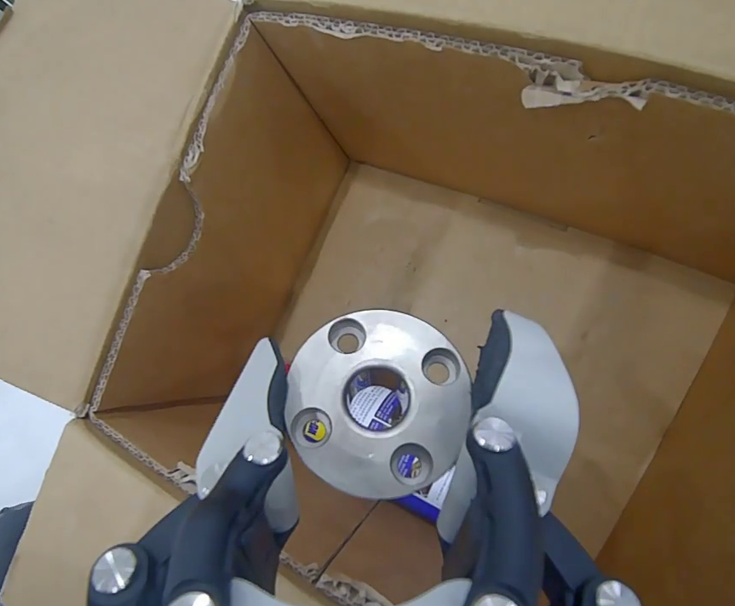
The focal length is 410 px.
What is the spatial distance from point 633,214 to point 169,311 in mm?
271

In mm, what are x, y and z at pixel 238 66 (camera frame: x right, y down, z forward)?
(-66, -118, 211)

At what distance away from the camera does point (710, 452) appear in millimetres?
194

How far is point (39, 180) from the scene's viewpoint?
7.99 inches

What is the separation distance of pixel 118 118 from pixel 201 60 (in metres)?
0.050

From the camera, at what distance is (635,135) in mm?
171

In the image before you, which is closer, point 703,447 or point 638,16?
point 638,16

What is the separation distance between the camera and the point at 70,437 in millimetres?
196

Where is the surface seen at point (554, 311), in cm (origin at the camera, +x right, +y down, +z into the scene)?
(12.9, 0.7, 28.4)

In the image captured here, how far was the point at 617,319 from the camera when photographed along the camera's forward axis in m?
0.271

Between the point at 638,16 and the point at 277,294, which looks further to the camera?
the point at 277,294

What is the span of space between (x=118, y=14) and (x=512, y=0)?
0.186 metres

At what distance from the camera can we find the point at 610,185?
0.708ft

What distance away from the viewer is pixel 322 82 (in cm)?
24.3

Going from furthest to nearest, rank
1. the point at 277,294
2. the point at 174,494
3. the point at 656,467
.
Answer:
the point at 277,294
the point at 656,467
the point at 174,494

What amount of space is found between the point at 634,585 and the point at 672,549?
0.033 m

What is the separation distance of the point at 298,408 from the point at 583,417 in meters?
0.231

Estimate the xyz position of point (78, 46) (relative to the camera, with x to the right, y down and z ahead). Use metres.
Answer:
(-0.145, -0.129, 0.204)

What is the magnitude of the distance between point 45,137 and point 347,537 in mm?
253

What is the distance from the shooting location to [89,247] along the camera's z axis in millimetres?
203

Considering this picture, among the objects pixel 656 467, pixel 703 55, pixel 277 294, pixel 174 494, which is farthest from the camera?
pixel 277 294

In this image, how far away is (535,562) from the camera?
5.9 centimetres

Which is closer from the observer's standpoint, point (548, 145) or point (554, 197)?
point (548, 145)
